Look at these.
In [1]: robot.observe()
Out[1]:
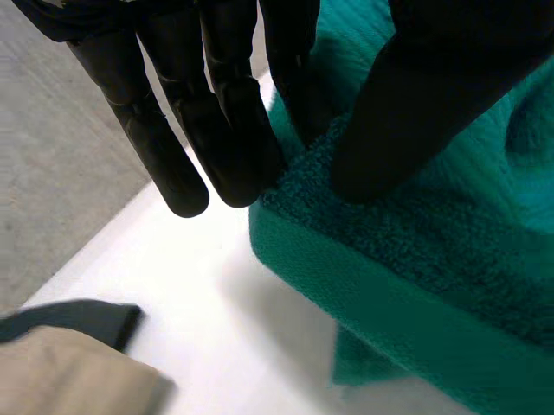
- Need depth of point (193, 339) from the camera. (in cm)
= 19.4
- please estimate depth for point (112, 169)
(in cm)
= 59.3
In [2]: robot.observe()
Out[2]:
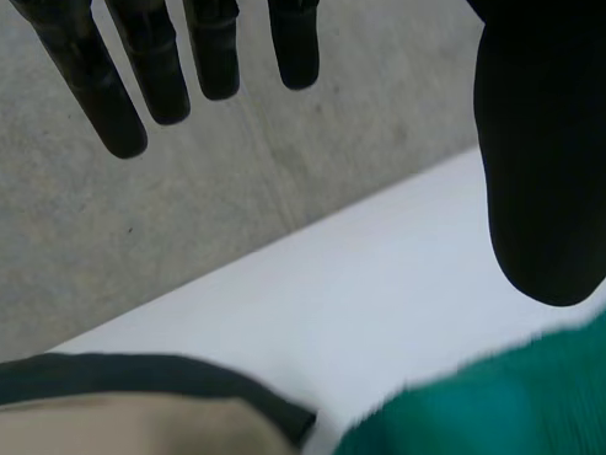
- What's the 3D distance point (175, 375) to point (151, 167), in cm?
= 36.9
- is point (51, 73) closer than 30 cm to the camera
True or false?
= false
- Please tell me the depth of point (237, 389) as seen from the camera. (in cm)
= 32.0
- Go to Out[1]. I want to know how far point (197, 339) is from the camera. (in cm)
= 19.2
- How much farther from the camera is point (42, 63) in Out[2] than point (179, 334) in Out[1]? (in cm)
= 36.9
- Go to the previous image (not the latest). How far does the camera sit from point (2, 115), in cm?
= 50.5
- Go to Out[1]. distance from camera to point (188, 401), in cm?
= 16.2
